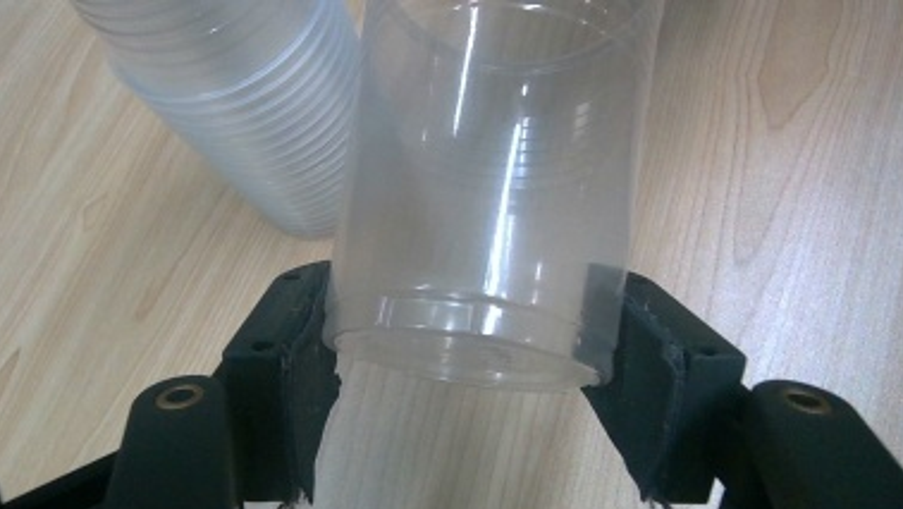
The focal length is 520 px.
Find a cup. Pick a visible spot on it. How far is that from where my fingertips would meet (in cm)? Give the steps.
Where the fingertips would meet: at (455, 321), depth ≈ 11.4 cm
Cup: at (483, 247), depth ≈ 7.7 cm
Ahead = object depth - fingertip depth = 7.7 - 11.4 = -3.7 cm
Right of the fingertips ≈ 0.1 cm
Down from the fingertips ≈ -1.3 cm
Straight-line distance = sqrt(ahead^2 + right^2 + down^2) = sqrt((-3.7)^2 + 0.1^2 + (-1.3)^2) = 3.9 cm
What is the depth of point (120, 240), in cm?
24.9
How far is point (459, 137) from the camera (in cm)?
7.8
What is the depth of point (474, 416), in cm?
18.5
